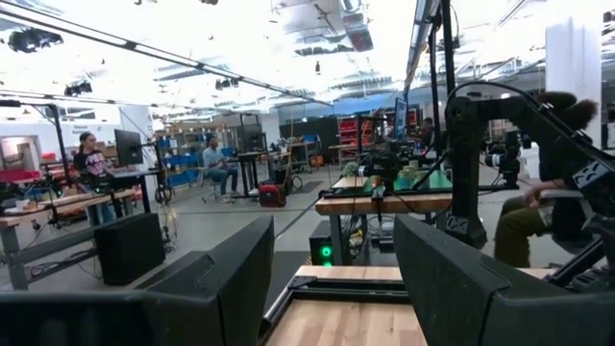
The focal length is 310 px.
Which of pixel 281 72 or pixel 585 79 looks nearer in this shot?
pixel 585 79

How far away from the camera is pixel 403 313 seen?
0.63m

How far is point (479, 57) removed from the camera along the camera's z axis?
4.74 metres

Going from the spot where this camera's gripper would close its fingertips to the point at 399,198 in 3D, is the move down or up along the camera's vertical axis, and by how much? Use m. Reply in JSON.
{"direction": "down", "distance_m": 0.097}

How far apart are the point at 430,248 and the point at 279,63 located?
19.420 ft

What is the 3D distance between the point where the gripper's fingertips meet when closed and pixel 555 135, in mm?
519

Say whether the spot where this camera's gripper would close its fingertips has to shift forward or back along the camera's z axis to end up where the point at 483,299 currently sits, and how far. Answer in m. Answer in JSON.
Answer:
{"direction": "back", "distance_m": 0.049}

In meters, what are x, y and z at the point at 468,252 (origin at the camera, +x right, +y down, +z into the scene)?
(0.039, 0.019, 0.076)

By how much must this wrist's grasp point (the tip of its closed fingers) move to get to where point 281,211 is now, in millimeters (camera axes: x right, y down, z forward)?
(-436, 526, 4554)

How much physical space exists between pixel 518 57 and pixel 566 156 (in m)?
5.20

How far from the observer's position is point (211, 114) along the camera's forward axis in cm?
589.7

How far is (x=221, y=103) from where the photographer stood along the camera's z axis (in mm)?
5840

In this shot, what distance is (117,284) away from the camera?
283.2 centimetres

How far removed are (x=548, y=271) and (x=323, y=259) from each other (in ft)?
5.39

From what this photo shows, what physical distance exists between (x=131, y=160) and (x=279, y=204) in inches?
88.05

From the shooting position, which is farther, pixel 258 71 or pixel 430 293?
pixel 258 71

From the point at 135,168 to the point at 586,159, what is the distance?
406.8cm

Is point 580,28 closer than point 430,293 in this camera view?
No

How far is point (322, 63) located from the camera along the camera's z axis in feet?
17.93

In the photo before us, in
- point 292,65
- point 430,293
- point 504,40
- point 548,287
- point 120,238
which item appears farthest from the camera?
point 292,65

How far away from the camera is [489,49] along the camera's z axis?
4.67m

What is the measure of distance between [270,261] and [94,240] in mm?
3498

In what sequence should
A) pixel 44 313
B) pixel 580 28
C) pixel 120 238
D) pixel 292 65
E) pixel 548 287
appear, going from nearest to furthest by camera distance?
pixel 44 313 < pixel 548 287 < pixel 120 238 < pixel 580 28 < pixel 292 65

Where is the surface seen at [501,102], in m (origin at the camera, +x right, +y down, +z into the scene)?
(0.319, -0.122, 0.514)

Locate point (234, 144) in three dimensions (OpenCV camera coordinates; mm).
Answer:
(-1379, -569, 5756)

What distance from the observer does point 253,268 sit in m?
0.08

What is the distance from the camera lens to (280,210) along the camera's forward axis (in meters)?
4.80
